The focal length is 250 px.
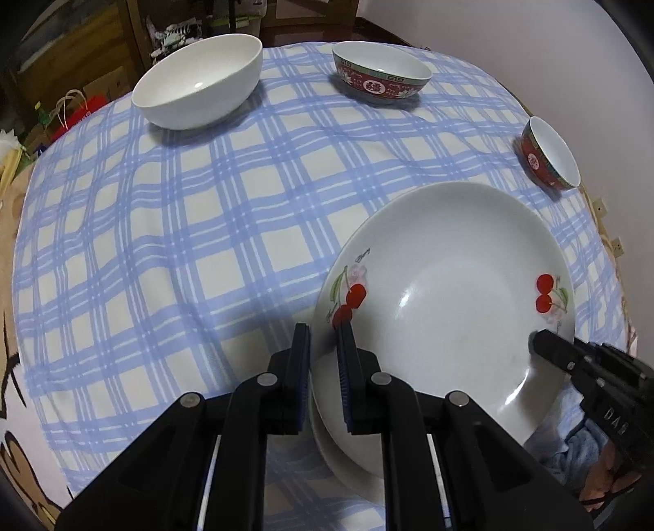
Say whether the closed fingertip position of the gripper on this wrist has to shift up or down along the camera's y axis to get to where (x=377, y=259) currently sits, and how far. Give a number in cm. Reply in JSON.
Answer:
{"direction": "up", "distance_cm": 3.9}

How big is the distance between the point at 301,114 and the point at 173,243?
0.163 metres

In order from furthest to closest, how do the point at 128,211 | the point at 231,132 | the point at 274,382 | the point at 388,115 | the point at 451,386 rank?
the point at 388,115, the point at 231,132, the point at 128,211, the point at 451,386, the point at 274,382

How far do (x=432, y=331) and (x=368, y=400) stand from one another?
87 mm

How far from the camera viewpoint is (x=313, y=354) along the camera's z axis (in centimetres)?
11.5

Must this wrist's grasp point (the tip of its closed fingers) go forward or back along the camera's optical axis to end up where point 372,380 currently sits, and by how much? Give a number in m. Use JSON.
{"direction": "back", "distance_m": 0.054}

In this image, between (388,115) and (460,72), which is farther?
(460,72)

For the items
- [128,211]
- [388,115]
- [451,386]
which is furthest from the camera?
[388,115]

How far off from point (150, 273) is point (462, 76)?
51.1cm

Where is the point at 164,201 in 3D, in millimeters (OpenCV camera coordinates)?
(-130, -53, 172)

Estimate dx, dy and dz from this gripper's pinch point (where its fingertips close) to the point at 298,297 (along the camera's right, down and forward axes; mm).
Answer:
(-16, -14, 30)

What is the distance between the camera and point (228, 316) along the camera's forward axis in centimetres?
15.1

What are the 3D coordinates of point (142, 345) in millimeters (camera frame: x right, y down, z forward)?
(-126, 55, 136)

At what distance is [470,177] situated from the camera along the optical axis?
20.7cm

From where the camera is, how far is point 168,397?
128 mm

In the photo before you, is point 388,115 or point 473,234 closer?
point 473,234

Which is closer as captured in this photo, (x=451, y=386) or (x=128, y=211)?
(x=451, y=386)

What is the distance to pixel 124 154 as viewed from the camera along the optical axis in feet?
0.609

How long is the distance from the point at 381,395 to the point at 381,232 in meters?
0.090

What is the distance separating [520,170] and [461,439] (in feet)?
1.073

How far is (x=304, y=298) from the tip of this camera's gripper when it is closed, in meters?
0.036

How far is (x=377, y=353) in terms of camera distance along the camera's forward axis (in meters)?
0.135

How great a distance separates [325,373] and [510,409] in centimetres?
14.0

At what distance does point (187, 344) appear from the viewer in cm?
13.4

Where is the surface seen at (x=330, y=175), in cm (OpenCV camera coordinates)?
(0.5, -7.1, 18.8)

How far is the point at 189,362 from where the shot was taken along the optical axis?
0.132 m

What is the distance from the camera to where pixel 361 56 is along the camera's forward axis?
228mm
